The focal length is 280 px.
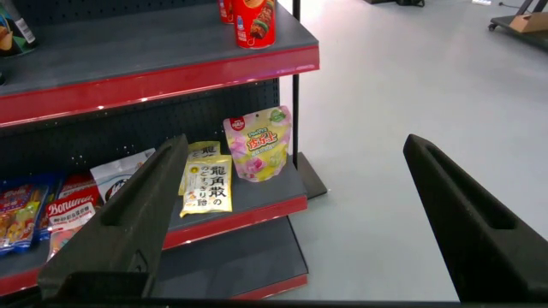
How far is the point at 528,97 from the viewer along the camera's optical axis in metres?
2.108

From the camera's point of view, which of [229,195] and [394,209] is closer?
[229,195]

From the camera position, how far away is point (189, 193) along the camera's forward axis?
0.755m

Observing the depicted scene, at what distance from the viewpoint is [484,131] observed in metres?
1.878

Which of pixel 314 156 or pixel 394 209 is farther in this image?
pixel 314 156

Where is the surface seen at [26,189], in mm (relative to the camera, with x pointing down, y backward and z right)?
(94, -766, -668)

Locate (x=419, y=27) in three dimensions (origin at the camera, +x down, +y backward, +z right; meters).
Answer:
(-1.319, -2.923, 1.517)

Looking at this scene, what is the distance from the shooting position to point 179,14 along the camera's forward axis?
611 millimetres

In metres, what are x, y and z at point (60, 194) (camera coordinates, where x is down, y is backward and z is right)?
(0.106, -0.755, -0.567)

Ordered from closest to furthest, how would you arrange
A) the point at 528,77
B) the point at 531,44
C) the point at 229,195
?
the point at 229,195
the point at 528,77
the point at 531,44

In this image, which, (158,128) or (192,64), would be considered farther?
(158,128)

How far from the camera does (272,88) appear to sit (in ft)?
2.920

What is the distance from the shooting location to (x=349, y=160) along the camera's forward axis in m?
1.694

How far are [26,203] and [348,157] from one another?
146.4 cm

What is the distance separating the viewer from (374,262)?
1259 millimetres

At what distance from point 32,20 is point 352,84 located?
6.628 feet

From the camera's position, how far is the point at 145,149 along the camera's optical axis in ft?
2.892

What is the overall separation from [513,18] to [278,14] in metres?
3.445

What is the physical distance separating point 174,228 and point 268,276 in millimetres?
492

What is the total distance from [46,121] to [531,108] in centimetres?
277.1

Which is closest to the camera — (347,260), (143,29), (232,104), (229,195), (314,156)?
(143,29)

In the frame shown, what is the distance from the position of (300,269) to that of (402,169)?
3.000ft

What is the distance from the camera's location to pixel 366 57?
2.511 metres
